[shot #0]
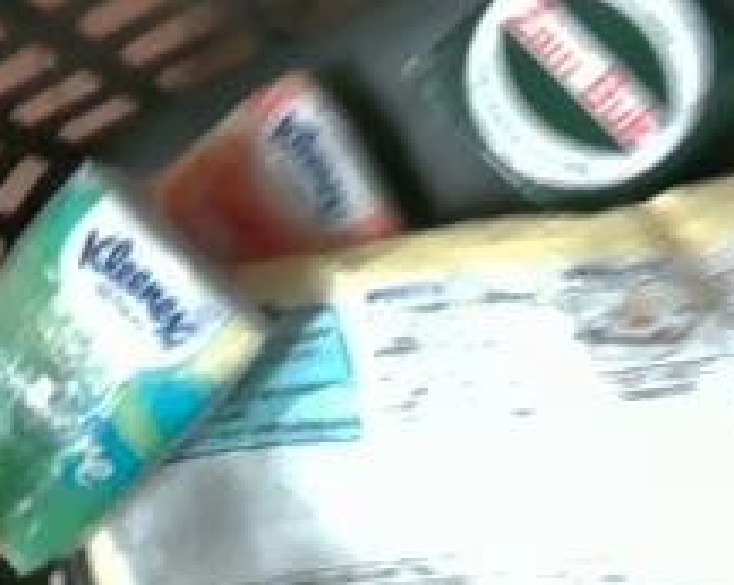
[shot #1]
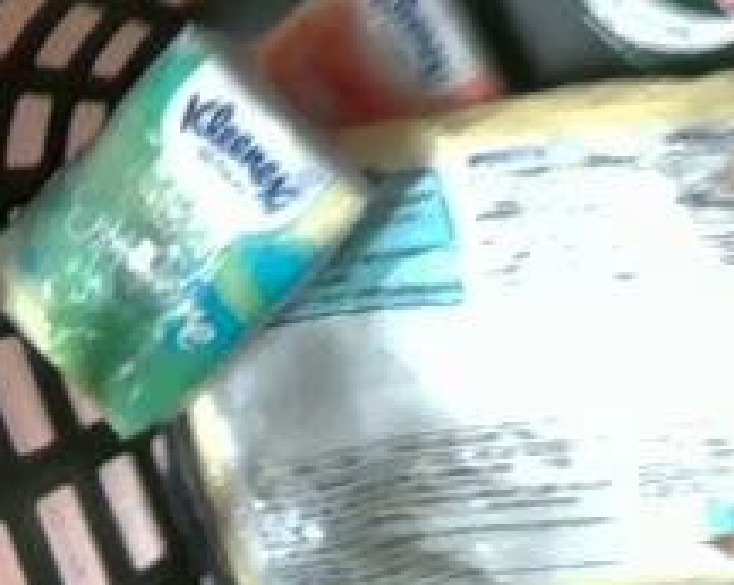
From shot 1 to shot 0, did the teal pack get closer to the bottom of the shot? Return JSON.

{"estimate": "yes"}

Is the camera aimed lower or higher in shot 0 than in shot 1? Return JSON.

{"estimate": "higher"}

